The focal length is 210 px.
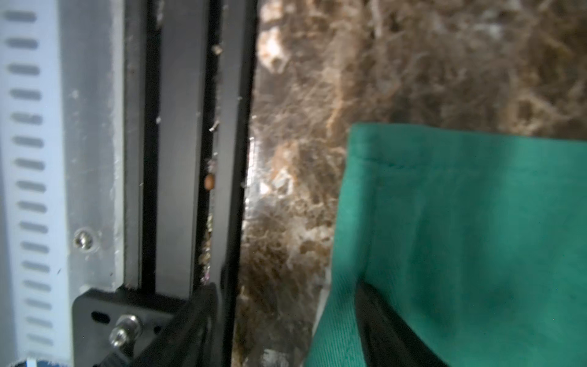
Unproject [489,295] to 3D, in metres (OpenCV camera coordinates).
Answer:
(0.083, 0.045, 0.086)

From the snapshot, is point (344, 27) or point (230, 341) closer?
point (344, 27)

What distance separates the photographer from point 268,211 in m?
0.096

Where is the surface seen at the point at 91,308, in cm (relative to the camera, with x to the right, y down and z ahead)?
(-8.5, 5.2, 8.8)

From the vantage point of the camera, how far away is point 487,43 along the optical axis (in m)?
0.078

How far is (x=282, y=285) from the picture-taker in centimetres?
10.0

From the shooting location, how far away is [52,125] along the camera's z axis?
101mm

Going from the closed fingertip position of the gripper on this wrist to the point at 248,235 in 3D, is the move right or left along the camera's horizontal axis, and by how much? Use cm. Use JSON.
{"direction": "left", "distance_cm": 2.0}

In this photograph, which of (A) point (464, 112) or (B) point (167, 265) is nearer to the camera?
(A) point (464, 112)

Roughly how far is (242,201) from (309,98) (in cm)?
5.3

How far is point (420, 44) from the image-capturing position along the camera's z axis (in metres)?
0.080

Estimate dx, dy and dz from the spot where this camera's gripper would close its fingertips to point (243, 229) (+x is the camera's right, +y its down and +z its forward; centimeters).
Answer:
(-2.2, -2.8, 0.3)

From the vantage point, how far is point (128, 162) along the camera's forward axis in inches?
3.93

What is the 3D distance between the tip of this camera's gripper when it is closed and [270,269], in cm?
1.4

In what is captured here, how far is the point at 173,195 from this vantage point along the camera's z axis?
0.326ft

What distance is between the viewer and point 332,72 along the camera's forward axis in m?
0.085

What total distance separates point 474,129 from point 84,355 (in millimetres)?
188

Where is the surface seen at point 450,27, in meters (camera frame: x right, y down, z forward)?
(0.062, -0.054, 0.078)

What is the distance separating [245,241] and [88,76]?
4.05 inches

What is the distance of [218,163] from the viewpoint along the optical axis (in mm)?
95

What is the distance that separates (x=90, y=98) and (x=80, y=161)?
0.029 m

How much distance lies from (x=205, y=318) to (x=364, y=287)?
2.77 inches

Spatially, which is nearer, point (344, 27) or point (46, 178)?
point (344, 27)

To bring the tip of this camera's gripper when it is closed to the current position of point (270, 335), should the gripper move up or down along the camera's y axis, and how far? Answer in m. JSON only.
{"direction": "down", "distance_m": 0.024}

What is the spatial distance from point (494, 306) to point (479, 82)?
0.086m
